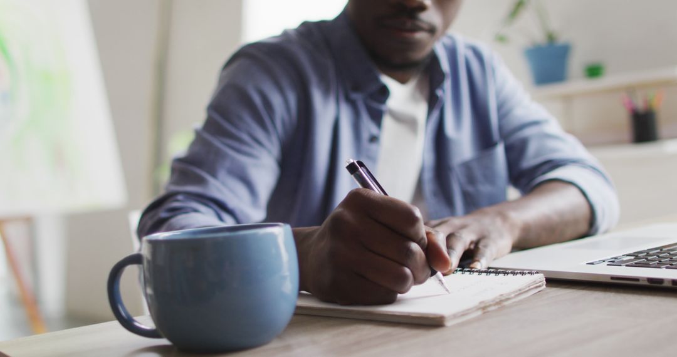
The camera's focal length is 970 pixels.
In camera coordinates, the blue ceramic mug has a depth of 60.3 cm.
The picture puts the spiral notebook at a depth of 68.2 cm.
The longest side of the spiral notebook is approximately 17.8 cm.
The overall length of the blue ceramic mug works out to 11.9 cm.
